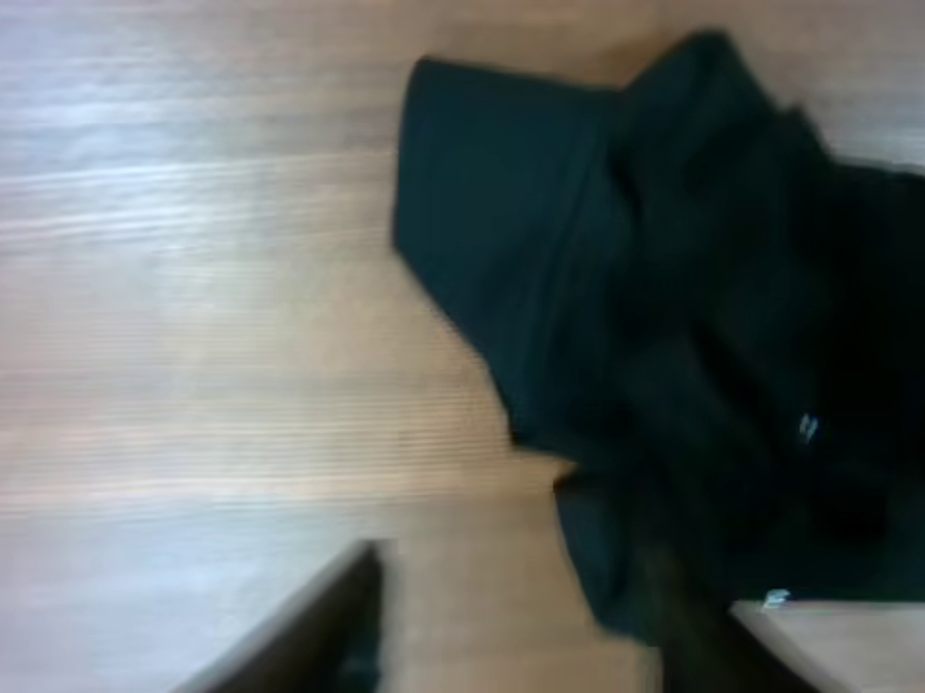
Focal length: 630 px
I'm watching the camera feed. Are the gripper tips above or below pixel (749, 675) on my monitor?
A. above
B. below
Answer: A
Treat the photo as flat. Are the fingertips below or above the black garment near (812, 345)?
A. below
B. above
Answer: A
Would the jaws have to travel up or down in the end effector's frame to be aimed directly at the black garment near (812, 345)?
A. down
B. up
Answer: A
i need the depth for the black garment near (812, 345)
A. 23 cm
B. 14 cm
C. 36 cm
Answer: A
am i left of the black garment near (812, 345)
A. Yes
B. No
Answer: A
